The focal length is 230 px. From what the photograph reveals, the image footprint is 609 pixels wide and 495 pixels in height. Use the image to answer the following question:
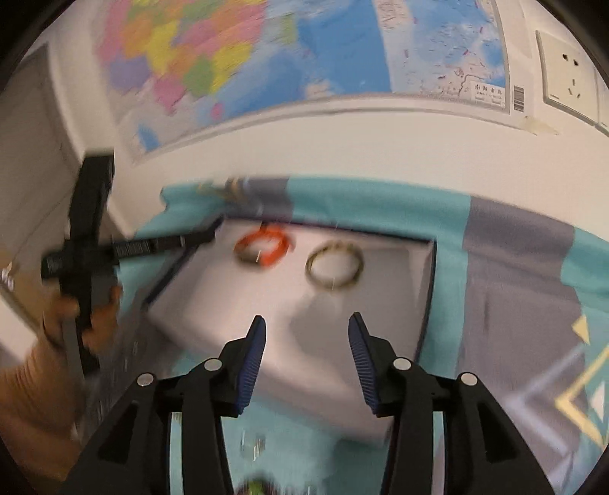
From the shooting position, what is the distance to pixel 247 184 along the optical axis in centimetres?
37.7

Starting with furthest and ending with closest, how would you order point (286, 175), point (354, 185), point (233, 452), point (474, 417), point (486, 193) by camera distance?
1. point (286, 175)
2. point (354, 185)
3. point (486, 193)
4. point (233, 452)
5. point (474, 417)

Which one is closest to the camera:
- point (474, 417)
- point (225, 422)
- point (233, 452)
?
point (474, 417)

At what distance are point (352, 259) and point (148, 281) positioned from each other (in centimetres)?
31.6

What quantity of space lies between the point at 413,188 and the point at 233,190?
11.86 inches

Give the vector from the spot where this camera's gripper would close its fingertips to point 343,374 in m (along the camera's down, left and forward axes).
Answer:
(0.051, -0.029, 0.040)

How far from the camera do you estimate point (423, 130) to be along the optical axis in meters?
0.20

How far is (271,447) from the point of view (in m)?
0.14

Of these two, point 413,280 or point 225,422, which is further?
point 413,280

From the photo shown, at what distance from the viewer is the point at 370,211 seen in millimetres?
291

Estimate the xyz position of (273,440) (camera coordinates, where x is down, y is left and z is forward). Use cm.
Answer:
(13.6, 2.6, 14.1)

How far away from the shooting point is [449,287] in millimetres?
193

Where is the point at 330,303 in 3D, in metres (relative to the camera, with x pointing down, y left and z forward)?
(0.038, -0.023, 0.218)

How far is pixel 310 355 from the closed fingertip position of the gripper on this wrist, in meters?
0.07

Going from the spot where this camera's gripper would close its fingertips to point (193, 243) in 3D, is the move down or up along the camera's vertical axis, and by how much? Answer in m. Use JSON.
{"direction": "up", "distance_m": 0.055}

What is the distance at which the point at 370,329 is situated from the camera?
7.46 inches

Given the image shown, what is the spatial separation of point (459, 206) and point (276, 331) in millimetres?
245

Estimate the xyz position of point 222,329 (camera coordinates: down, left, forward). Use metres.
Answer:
(0.069, 0.088, 0.226)

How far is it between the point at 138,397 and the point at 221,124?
1.309ft

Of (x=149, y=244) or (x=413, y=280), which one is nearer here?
(x=149, y=244)

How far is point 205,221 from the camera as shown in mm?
400

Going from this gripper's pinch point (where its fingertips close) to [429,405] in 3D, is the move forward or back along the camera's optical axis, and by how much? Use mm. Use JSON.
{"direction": "back", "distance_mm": 76}

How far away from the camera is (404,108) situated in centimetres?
19.8

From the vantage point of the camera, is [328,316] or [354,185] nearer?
[328,316]

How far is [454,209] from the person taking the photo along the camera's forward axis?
23.0 cm

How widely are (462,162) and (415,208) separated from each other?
0.09 meters

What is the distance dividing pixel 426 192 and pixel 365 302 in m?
0.16
